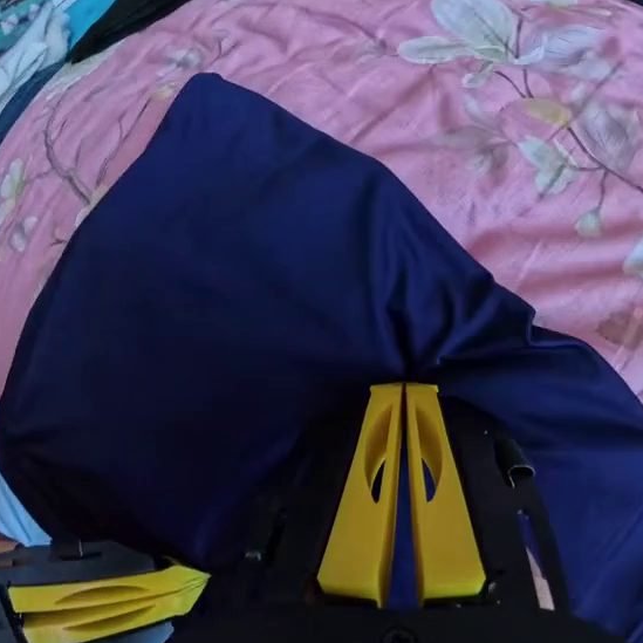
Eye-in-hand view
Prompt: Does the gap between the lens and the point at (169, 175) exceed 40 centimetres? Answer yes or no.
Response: No.

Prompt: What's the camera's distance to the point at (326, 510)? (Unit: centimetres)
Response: 6.8

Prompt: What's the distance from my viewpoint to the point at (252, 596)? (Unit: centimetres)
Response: 5.1

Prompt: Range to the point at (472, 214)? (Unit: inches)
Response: 6.5

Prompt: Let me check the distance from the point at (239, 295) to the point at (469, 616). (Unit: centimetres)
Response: 15.9

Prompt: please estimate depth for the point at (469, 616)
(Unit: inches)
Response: 1.4

